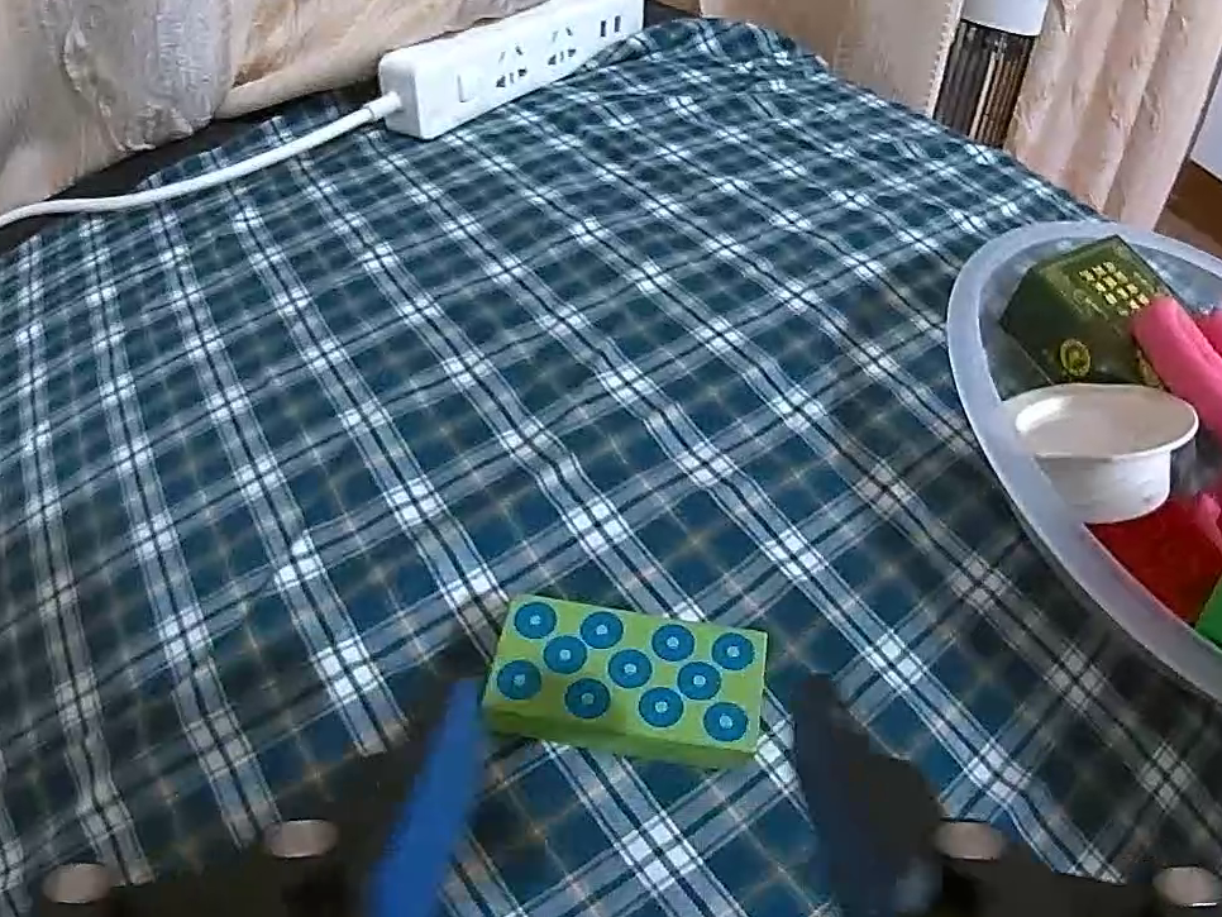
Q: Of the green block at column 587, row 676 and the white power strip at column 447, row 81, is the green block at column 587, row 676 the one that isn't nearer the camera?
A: no
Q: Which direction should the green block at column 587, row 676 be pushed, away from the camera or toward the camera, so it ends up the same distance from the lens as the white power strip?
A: away from the camera
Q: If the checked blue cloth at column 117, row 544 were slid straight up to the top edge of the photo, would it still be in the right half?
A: no
